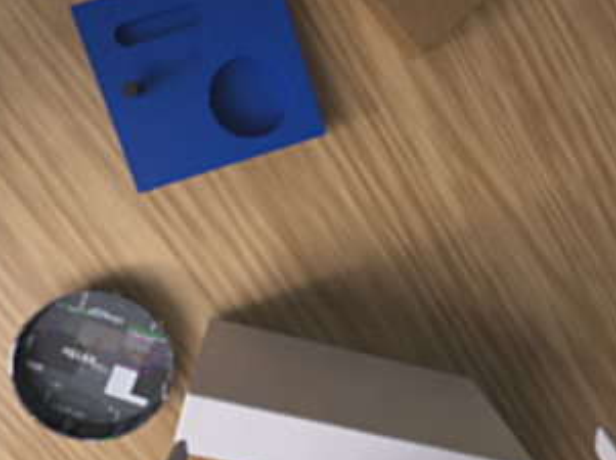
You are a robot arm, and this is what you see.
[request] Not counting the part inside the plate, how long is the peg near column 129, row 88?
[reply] 1.4 centimeters.
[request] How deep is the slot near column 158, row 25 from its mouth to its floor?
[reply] 0.8 centimeters.
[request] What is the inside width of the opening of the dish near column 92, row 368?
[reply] 7.2 centimeters.
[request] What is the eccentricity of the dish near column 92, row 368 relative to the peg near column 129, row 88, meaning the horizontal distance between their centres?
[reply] 13.1 centimeters.
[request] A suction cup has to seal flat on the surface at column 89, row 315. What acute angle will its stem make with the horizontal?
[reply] 90 degrees.
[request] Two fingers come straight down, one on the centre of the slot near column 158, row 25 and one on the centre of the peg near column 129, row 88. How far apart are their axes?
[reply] 3.0 centimeters.
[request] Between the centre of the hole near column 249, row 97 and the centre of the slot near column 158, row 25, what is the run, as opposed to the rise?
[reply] 5.0 centimeters.
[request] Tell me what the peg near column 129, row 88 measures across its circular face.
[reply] 0.7 centimeters.
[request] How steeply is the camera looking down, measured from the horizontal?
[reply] 79 degrees.
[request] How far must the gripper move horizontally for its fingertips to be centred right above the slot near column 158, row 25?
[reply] 13.7 centimeters.
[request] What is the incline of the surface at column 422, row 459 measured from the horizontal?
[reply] 0 degrees.
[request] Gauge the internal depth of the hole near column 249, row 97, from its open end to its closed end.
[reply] 1.2 centimeters.
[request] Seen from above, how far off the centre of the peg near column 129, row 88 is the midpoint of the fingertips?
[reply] 12.2 centimeters.
